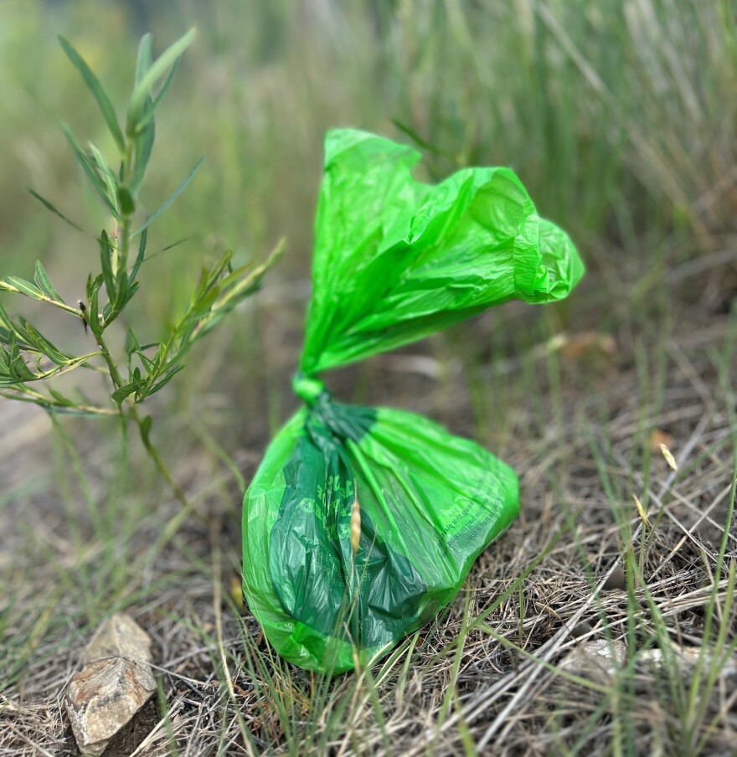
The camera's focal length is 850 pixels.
true length of the narrow leaf located at (x=96, y=93): 1.8 in
depth at the green plastic bag located at (x=389, y=452): 14.8 in
real distance the plant stem located at (x=158, y=459) to the narrow leaf located at (x=96, y=93): 6.5 in
